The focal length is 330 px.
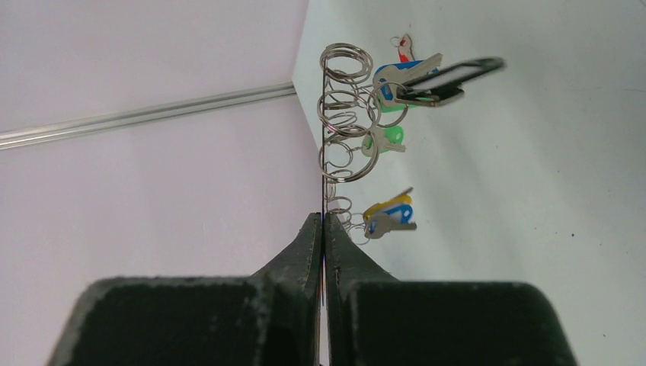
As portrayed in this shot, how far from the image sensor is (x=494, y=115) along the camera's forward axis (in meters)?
0.333

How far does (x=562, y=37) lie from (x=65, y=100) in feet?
2.912

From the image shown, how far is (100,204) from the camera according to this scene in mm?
763

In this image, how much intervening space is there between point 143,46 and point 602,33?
28.39 inches

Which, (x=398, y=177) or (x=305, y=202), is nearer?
(x=398, y=177)

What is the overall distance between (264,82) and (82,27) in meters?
0.419

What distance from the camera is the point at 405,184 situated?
521mm

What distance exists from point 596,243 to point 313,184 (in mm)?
687

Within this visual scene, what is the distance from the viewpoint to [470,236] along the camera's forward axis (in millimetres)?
415

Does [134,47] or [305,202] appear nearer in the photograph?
[134,47]

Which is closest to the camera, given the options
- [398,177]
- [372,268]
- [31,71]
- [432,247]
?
[372,268]

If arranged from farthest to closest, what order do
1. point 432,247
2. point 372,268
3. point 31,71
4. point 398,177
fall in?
1. point 31,71
2. point 398,177
3. point 432,247
4. point 372,268

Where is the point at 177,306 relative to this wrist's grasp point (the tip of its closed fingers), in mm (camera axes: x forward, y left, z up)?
(-116, 14, 5)

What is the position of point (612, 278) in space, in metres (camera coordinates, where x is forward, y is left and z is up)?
(0.269, -0.238, -0.078)

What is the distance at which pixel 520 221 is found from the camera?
337mm

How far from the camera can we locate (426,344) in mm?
31

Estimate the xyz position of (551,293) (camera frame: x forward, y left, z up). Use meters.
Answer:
(0.326, -0.226, -0.109)

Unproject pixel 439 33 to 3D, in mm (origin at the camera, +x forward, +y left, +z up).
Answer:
(373, -130, 172)

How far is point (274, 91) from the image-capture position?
944 mm

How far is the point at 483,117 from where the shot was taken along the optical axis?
34.7cm

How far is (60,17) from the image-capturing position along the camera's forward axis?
54.1cm

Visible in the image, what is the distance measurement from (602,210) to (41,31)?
81.5 centimetres

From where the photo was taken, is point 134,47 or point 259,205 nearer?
point 134,47

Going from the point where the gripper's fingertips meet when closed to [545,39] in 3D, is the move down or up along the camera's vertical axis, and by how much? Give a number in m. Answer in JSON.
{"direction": "up", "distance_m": 0.137}

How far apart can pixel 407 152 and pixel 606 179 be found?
0.856ft

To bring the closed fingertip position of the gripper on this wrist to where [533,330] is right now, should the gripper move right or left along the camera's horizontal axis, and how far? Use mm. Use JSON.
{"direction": "right", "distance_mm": 21}

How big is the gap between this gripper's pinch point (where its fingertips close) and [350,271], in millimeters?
67
